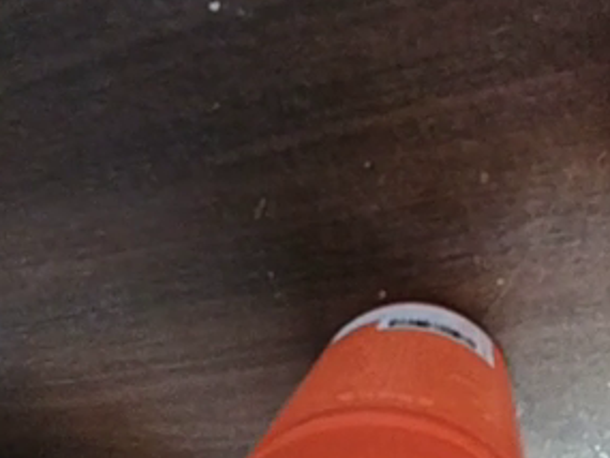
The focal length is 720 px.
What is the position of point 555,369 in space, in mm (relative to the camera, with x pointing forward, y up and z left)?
(182, -38, -66)

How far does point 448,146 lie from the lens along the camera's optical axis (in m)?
0.182

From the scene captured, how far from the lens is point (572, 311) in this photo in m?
0.180

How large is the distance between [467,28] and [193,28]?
0.247ft

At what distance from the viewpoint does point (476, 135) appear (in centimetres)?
18.0

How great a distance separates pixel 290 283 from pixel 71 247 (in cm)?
6.8

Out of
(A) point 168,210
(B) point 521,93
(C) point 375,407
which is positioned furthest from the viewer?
(A) point 168,210

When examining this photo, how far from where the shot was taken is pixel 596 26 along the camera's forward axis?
0.171m

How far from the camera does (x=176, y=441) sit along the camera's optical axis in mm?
208

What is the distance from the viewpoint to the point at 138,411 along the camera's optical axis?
21.0 cm

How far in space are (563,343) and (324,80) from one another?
0.311 feet

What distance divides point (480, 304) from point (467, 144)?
0.139 feet

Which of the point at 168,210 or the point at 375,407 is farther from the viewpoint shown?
the point at 168,210

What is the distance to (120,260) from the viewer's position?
0.675 ft

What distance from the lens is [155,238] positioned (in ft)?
0.665

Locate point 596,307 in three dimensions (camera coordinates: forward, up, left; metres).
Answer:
(0.178, -0.021, -0.076)

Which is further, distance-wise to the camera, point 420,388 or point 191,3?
point 191,3

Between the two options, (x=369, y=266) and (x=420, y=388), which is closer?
(x=420, y=388)

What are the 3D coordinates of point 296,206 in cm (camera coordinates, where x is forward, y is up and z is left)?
(19.3, 0.6, 0.2)

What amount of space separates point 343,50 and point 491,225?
6.0cm

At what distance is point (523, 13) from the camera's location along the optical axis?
0.573 feet

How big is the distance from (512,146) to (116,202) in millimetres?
112

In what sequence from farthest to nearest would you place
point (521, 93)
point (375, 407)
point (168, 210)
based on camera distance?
point (168, 210) > point (521, 93) > point (375, 407)
